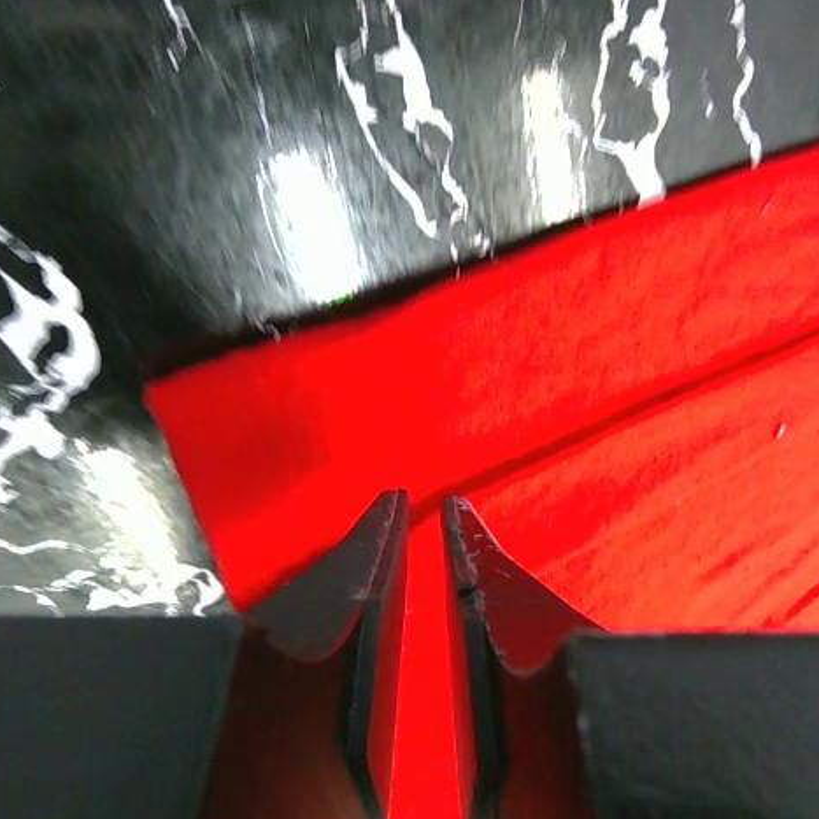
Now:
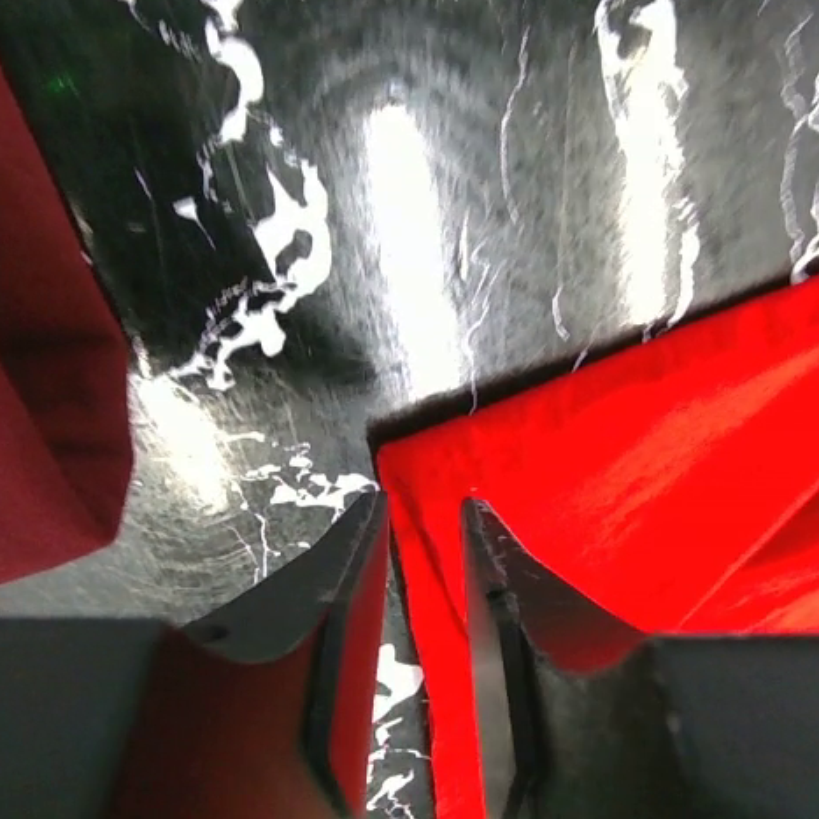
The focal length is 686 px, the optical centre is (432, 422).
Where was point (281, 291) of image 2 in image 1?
[46, 390]
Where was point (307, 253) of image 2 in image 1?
[65, 346]
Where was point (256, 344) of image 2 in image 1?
[31, 449]
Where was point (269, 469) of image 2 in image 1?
[79, 575]
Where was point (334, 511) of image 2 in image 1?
[166, 604]
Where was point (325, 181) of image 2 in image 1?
[69, 272]
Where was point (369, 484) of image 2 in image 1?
[199, 572]
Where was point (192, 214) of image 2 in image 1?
out of view
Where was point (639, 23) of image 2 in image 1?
[386, 70]
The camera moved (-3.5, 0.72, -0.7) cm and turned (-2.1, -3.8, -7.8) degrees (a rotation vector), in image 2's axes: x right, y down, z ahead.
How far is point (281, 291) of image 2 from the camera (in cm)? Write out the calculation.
Match in image 1: (46, 390)
Lens distortion: small
With the camera's turn undone = (46, 390) rotated by (2.1, 3.8, 7.8) degrees = (112, 319)
Shift in x = 112 - 281 = -169 px
Pixels from centre = 112 - 432 = -320 px
Depth = (focal length * move right - pixels from centre * move ahead) / shift = (686 * (-3.5) - (-320) * (-0.7)) / (-169) = (-2401 - 224) / (-169) = -2625 / (-169) = 15.5 cm
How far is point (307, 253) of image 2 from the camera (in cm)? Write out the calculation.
Match in image 1: (65, 346)
Lens distortion: small
With the camera's turn undone = (65, 346) rotated by (2.1, 3.8, 7.8) degrees = (134, 278)
Shift in x = 134 - 307 = -173 px
Pixels from centre = 134 - 432 = -298 px
Depth = (focal length * move right - pixels from centre * move ahead) / shift = (686 * (-3.5) - (-298) * (-0.7)) / (-173) = (-2401 - 208.6) / (-173) = -2609.6 / (-173) = 15.1 cm
